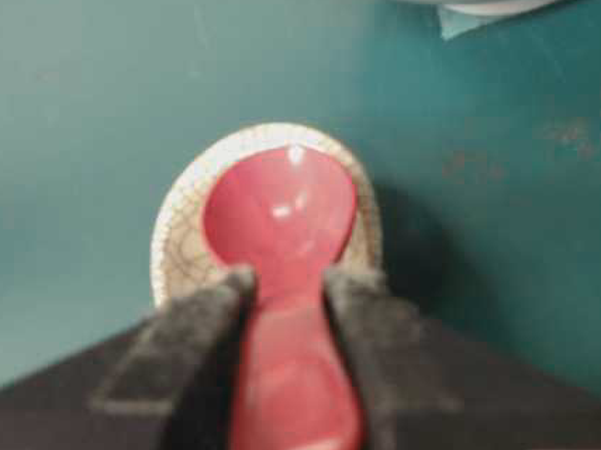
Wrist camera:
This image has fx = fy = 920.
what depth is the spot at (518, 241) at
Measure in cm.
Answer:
24.5 cm
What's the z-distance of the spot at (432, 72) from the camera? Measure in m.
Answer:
0.284 m
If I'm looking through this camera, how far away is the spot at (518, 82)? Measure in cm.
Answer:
27.2 cm
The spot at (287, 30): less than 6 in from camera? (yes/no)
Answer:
no
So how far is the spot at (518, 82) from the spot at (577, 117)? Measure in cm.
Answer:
2.2 cm
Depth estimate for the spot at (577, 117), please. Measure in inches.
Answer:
10.2 in
